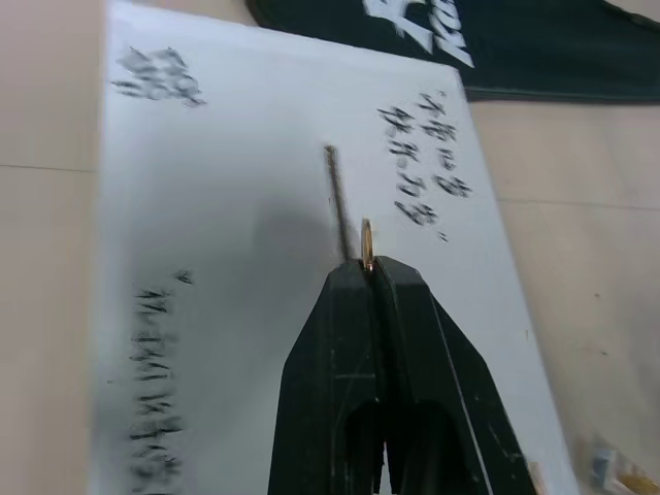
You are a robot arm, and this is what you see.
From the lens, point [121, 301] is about 10.9 centimeters away.
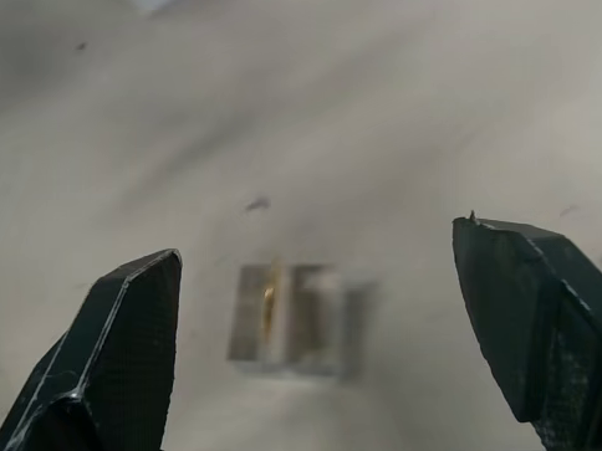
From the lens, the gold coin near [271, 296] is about 16.0 centimeters away.
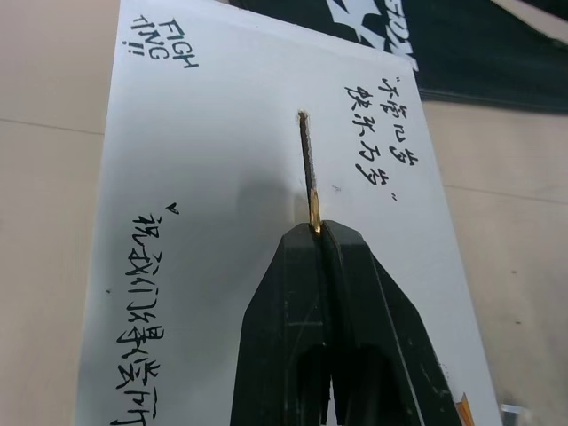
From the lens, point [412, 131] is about 16.5 centimeters away.
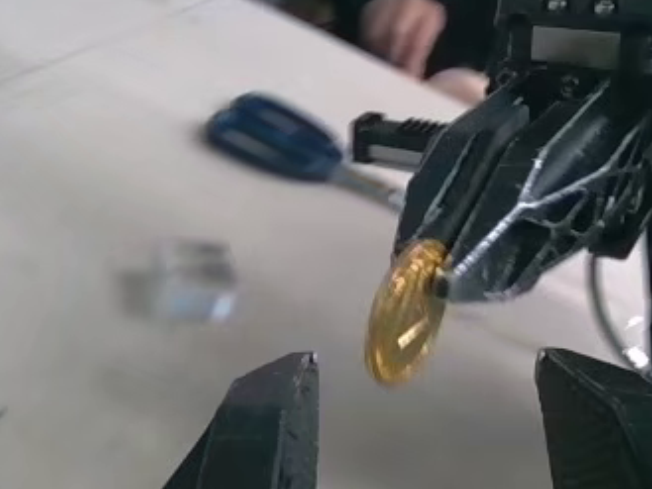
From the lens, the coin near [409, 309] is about 12.0 centimeters away.
